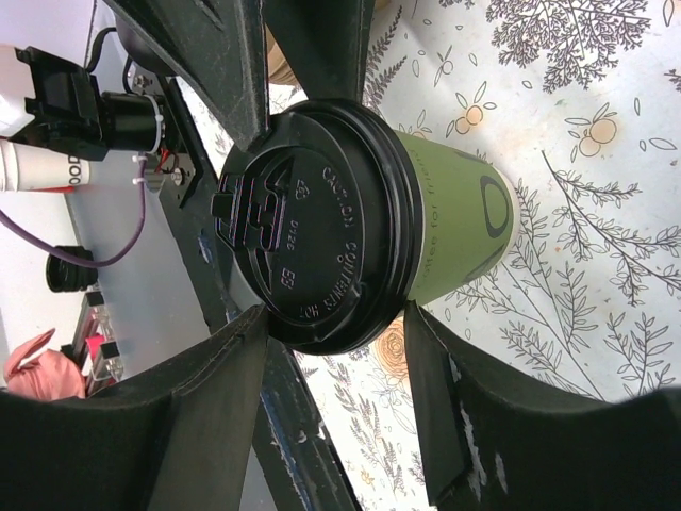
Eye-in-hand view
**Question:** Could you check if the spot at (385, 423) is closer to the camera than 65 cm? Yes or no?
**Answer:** Yes.

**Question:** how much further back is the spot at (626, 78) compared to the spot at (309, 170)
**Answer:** By about 3.4 cm.

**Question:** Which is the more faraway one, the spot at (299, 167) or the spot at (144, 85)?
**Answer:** The spot at (144, 85) is deeper.

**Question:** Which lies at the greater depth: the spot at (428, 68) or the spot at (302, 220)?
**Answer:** The spot at (428, 68) is the more distant one.

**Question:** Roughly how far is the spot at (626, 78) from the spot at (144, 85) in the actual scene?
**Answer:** That's roughly 50.9 cm.

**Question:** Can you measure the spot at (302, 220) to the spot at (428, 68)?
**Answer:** Somewhere around 14.4 cm.

